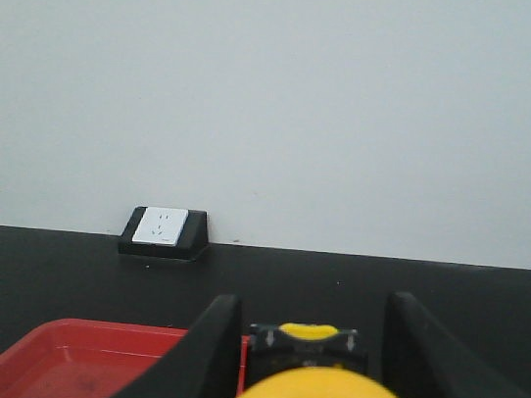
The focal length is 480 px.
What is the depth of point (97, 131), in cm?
95.3
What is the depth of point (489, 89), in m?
0.806
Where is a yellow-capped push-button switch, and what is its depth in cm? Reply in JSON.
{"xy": [301, 331], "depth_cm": 9.8}
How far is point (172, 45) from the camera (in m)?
0.860
